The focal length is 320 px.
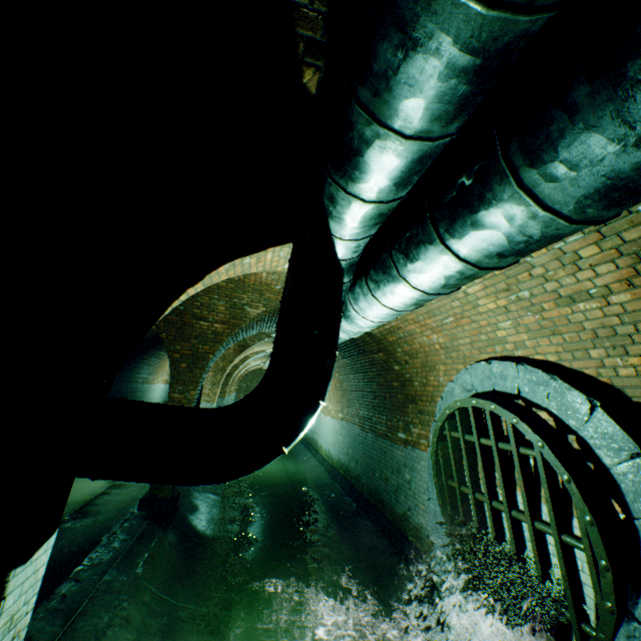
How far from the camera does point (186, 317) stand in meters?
6.46

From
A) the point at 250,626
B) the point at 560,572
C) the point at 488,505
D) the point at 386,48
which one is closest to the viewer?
the point at 386,48

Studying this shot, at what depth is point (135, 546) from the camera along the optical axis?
16.2 feet

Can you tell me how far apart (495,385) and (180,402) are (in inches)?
232

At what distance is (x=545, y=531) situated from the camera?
3.14 metres

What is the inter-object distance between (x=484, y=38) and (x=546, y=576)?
4.42m

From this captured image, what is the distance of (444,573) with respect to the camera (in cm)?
454

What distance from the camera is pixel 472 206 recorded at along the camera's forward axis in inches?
55.6

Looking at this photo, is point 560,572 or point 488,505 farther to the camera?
point 488,505

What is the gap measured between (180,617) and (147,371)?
17264 millimetres

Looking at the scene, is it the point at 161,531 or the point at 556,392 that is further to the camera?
the point at 161,531

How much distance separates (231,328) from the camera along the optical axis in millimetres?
6641

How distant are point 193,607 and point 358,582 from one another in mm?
2668

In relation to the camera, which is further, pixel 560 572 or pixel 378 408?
pixel 378 408

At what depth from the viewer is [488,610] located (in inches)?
150

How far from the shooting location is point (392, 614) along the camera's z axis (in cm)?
465

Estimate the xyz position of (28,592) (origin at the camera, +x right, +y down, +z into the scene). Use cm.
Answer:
(-190, 177, 208)

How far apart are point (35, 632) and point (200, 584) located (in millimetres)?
2081

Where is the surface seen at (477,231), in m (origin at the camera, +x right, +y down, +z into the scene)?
(0.72, -0.41, 1.47)

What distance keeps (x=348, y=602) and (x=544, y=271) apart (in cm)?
537

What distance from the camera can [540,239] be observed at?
4.45 ft

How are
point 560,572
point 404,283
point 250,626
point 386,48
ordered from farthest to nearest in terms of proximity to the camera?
point 250,626, point 560,572, point 404,283, point 386,48

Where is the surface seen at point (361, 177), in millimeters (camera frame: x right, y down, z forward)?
(214, -751, 1688)
